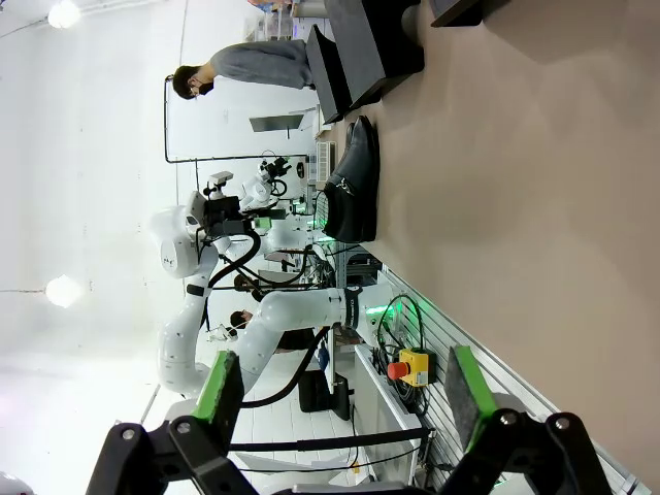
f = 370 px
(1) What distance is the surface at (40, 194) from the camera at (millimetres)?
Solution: 4240
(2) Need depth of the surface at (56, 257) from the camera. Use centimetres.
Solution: 441.9
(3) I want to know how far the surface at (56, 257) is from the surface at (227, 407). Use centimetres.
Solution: 586.5
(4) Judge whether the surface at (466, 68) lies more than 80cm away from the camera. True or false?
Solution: False
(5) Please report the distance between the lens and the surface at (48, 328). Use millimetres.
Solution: 4439
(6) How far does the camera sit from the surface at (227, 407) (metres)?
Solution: 0.114
